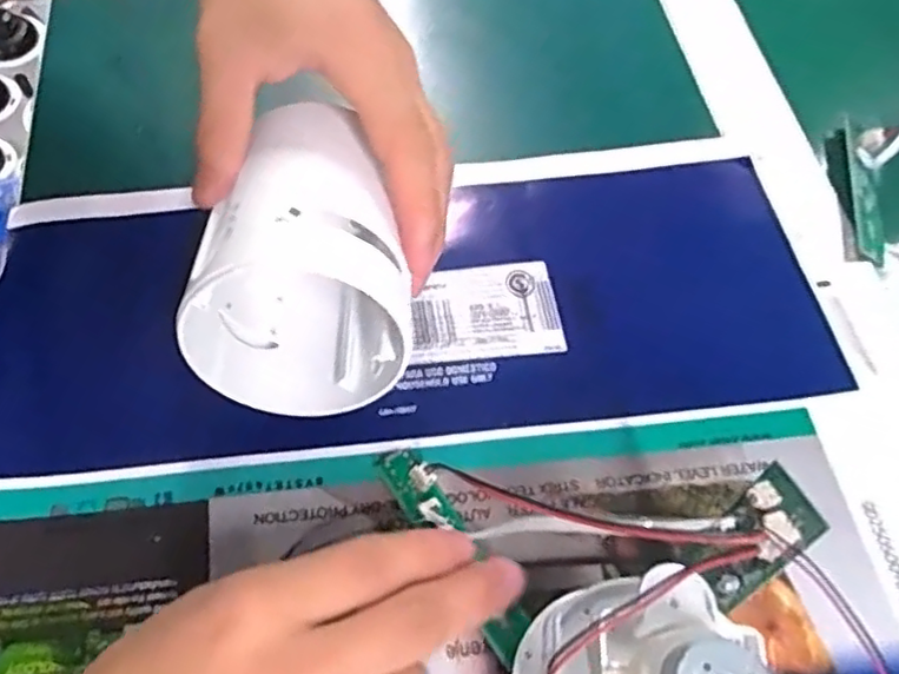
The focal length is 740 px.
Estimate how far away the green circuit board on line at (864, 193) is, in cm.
33.5
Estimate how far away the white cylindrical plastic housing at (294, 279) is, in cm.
26.7
